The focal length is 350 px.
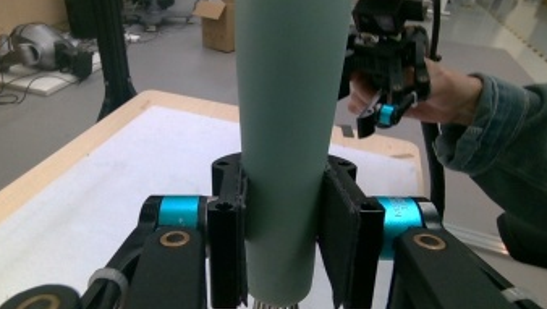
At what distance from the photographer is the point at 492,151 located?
16.35 inches

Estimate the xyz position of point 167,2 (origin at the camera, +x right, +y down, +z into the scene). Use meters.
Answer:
(-1.186, -1.695, 3.856)

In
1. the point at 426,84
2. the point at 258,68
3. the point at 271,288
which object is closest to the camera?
the point at 258,68

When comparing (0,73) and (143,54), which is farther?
(143,54)

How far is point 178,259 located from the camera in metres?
0.063

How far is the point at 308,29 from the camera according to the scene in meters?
0.074

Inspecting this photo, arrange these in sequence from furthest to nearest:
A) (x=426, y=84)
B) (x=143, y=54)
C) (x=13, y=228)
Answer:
(x=143, y=54) → (x=13, y=228) → (x=426, y=84)

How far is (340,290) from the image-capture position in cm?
8.3

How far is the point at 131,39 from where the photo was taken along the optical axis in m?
2.927

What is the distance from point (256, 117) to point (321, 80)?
17mm

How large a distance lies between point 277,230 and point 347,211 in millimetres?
23

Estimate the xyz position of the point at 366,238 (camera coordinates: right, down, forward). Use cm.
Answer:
(2.0, 1.8, 7.7)

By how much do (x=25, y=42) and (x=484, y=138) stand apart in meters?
2.532

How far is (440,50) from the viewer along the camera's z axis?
348.2cm

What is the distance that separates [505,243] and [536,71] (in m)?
3.422

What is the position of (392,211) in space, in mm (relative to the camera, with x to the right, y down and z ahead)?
(27, 13, 82)

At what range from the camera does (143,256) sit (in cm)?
6.3

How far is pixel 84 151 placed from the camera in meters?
0.553

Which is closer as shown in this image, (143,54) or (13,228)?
(13,228)

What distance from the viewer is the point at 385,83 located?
351 mm

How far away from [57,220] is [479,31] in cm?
495.2

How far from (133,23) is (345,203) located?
3.747 m

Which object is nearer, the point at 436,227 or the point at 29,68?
the point at 436,227
